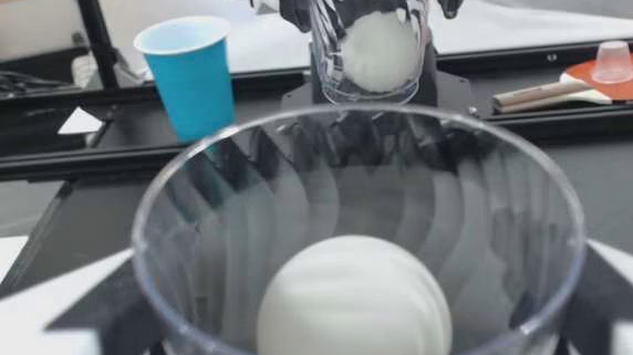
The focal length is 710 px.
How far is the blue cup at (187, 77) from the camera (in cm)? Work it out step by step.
Real span ≈ 7.5 cm
Edge pixels: (158, 91), (226, 59)
Span in pixels = sqrt((226 - 158)^2 + (91 - 59)^2) = 75 px
Distance = focal length * real span / span in pixels = 710 * 7.5 / 75 = 71.0 cm
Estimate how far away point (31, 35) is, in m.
2.389
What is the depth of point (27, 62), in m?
2.230
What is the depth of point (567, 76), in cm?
79.2
